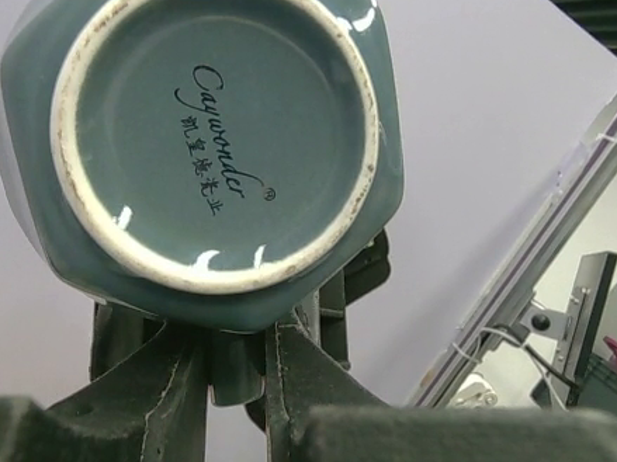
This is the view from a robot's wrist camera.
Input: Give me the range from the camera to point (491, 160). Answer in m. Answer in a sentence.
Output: The estimated depth of point (491, 160) from the camera is 0.719 metres.
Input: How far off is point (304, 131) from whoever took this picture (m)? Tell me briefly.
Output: The image puts point (304, 131) at a depth of 0.088 metres.
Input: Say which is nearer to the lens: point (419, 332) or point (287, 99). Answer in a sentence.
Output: Between point (419, 332) and point (287, 99), the one closer to the camera is point (287, 99).
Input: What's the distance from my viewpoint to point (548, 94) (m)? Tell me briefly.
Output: Point (548, 94) lies at roughly 0.708 metres from the camera.
